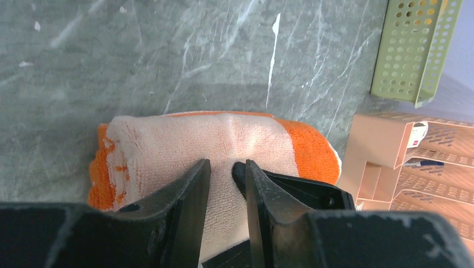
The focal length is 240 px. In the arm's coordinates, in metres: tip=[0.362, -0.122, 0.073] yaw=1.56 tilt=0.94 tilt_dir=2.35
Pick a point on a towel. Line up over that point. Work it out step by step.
Towel: at (152, 146)
Going straight down, the gripper lands at: (219, 160)
Error right in the picture ≈ -0.039 m
Error up in the picture ≈ 0.016 m
Picture right, in the arm's axes = (cos(yaw), sin(yaw)) = (cos(1.56), sin(1.56)) = (0.011, 1.000)
Picture up, in the arm's axes = (-sin(yaw), cos(yaw)) = (-1.000, 0.011)
Move = error right × picture right + error up × picture up = -0.039 × (0.011, 1.000) + 0.016 × (-1.000, 0.011) = (-0.016, -0.039) m
Target = tip + move = (0.362, -0.122) + (-0.016, -0.039) = (0.346, -0.161) m
Length of the move = √((-0.016)² + (-0.039)²) = 0.042 m
Lined up already (within 0.02 m)? 0.042 ≥ 0.02, so no
